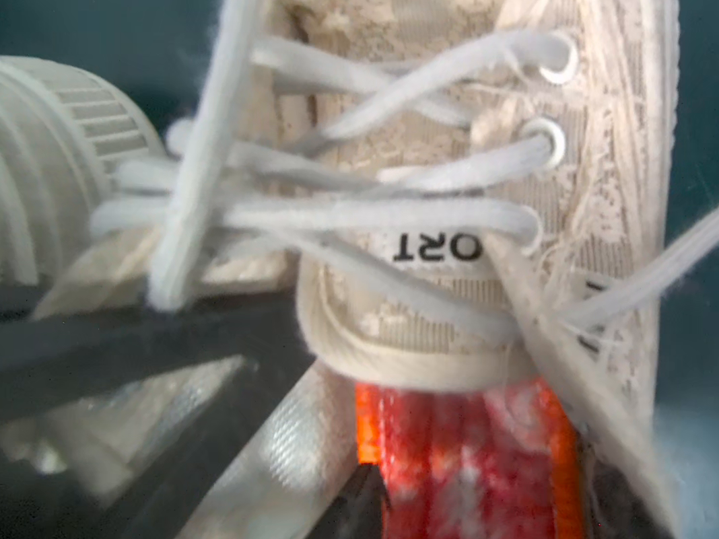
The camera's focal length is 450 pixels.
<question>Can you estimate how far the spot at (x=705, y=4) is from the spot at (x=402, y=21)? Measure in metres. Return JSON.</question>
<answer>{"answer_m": 0.084}</answer>
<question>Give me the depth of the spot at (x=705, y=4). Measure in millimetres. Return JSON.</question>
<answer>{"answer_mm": 102}</answer>
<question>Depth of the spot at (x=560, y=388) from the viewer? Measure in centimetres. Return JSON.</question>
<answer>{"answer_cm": 8.1}</answer>
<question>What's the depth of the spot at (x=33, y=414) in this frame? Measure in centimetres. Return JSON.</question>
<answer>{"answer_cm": 8.3}</answer>
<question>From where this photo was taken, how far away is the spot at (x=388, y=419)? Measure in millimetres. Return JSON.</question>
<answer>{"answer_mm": 103}</answer>
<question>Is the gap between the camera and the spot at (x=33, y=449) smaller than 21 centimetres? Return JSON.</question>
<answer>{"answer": true}</answer>
